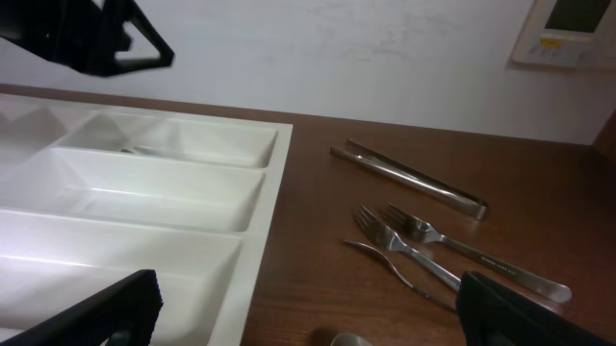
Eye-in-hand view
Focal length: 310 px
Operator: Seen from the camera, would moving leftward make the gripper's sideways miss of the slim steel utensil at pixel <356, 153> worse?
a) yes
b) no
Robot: a)
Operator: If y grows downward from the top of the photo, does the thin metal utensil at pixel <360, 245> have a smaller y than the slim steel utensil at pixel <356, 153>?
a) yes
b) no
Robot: b)
